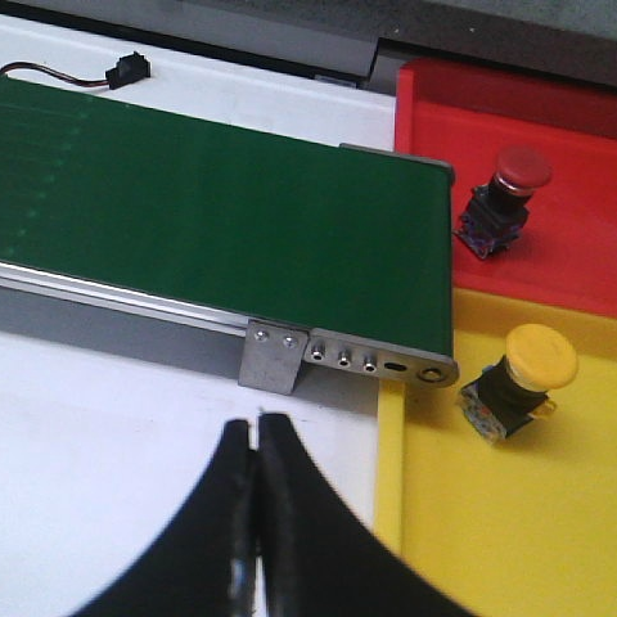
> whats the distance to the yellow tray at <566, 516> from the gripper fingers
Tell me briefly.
From the end effector fingertips to the yellow tray at <566, 516> it is 31.0 centimetres.
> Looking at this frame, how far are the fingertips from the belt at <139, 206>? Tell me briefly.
Straight-line range from the fingertips to the belt at <139, 206>: 27.8 centimetres.
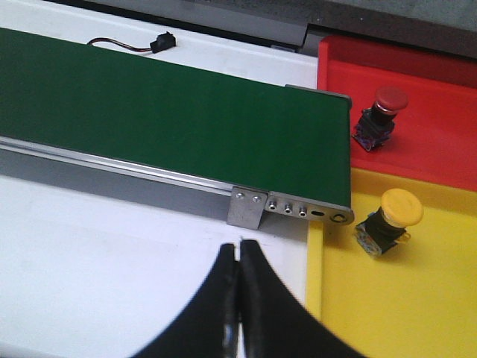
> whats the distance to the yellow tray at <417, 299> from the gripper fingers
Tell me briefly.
From the end effector fingertips to the yellow tray at <417, 299> it is 31.2 centimetres.
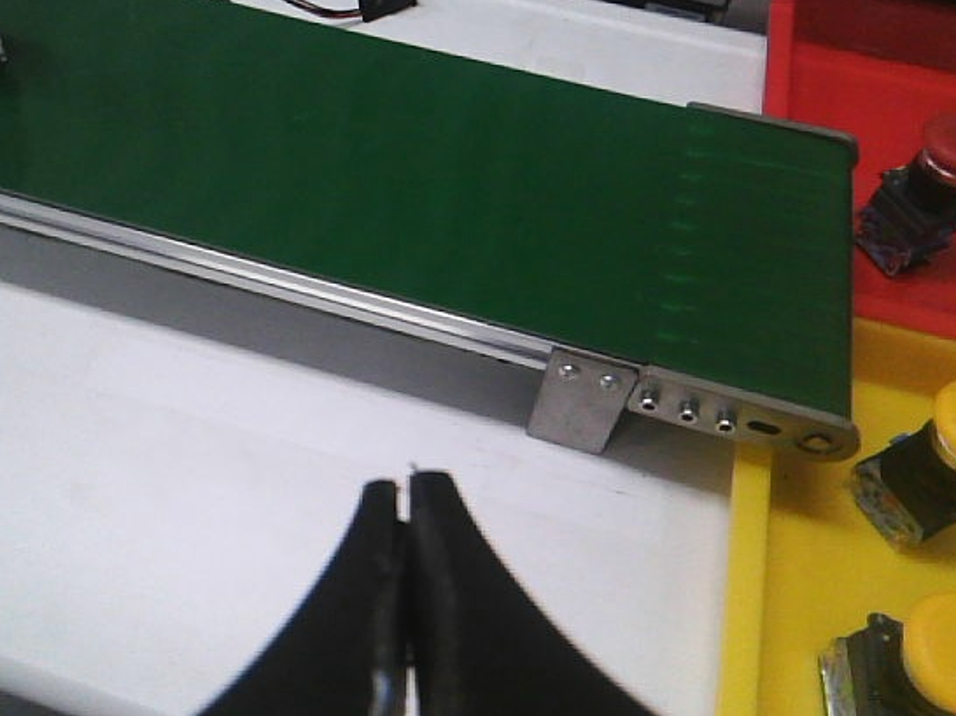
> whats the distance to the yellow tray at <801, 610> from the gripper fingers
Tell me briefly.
From the end effector fingertips to the yellow tray at <801, 610> it is 28.5 centimetres.
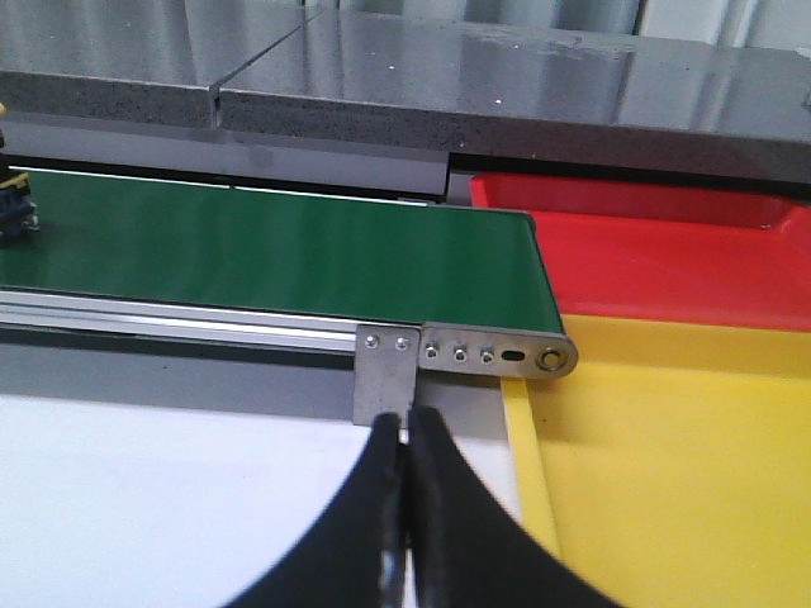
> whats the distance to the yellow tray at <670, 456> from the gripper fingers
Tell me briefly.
From the end effector fingertips to the yellow tray at <670, 456> it is 27.6 centimetres.
